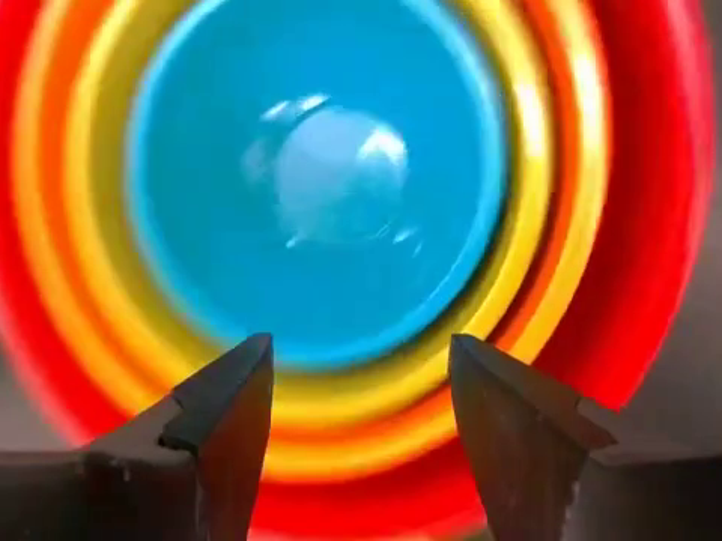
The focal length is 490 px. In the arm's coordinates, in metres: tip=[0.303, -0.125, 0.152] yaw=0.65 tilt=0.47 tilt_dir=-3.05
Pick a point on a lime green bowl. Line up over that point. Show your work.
Lime green bowl: pixel (89, 226)
Where the gripper would land: (429, 294)
Gap right in the picture ≈ -0.146 m
Gap up in the picture ≈ 0.027 m
Picture right, in the arm's axes = (cos(yaw), sin(yaw)) = (cos(0.65), sin(0.65)) = (0.796, 0.605)
Picture up, in the arm's axes = (-sin(yaw), cos(yaw)) = (-0.605, 0.796)
Move = gap right × picture right + gap up × picture up = -0.146 × (0.796, 0.605) + 0.027 × (-0.605, 0.796) = (-0.133, -0.067) m
Target = tip + move = (0.303, -0.125) + (-0.133, -0.067) = (0.170, -0.192) m
Length of the move = √((-0.133)² + (-0.067)²) = 0.149 m
Lined up before the move (within 0.02 m)? 0.149 ≥ 0.02, so no
